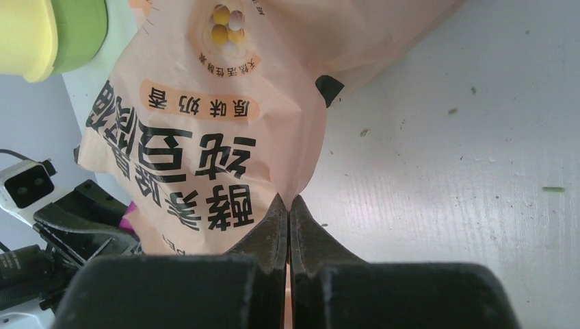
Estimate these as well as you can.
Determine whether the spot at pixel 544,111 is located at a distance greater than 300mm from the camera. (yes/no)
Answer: no
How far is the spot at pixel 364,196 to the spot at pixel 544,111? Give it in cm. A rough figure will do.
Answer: I'd say 12cm.
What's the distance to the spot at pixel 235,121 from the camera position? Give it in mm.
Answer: Depth: 136mm.
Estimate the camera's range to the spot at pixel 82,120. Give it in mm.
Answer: The spot at pixel 82,120 sits about 688mm away.
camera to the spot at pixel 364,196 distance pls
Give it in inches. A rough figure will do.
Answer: It's 9in away.
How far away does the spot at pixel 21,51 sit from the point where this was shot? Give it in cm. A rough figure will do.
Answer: The camera is 40cm from the spot at pixel 21,51.
